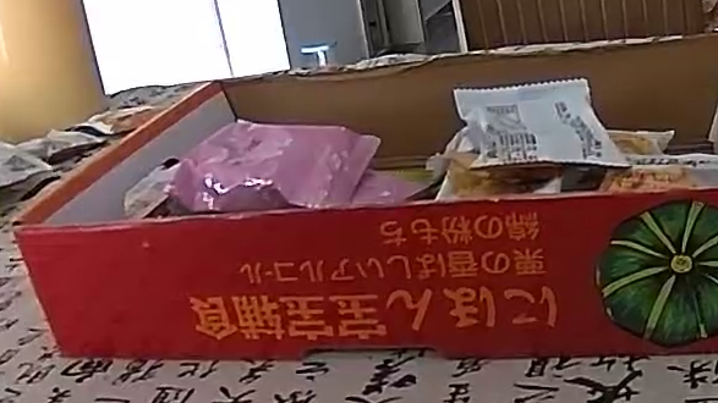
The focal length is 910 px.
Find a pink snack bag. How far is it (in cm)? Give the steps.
Pixel: (244, 165)
Edges: (177, 168), (370, 163)
Size in pixels = sqrt((370 - 177)^2 + (168 - 163)^2) = 193 px
Actual size: about 9.2 cm
Distance from the camera = focal length * actual size / size in pixels = 910 * 9.2 / 193 = 43.4 cm
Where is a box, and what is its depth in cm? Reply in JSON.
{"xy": [685, 270], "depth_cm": 32.0}
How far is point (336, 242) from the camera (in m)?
0.337
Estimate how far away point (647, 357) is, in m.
0.341
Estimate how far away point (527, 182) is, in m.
0.367
